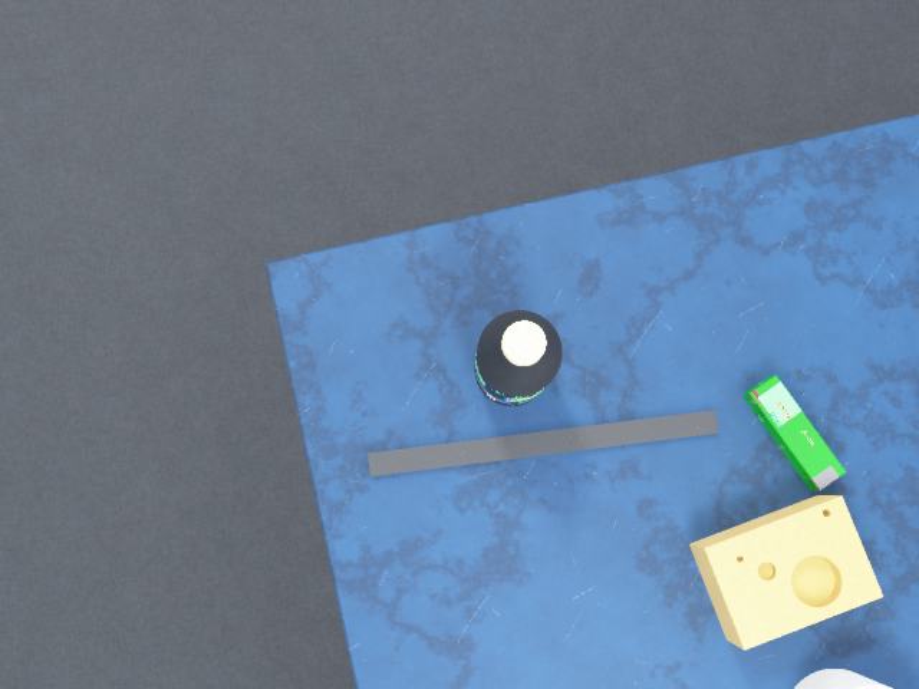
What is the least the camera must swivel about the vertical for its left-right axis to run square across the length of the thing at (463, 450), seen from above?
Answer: 83 deg
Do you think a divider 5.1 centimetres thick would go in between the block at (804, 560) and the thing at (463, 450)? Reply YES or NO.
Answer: YES
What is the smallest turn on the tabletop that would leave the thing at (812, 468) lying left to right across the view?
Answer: 56 deg
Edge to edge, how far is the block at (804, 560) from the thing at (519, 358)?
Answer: 17.6 centimetres
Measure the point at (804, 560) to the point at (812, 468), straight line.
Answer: 7.6 centimetres
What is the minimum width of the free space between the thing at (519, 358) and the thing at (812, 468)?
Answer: 16.5 centimetres
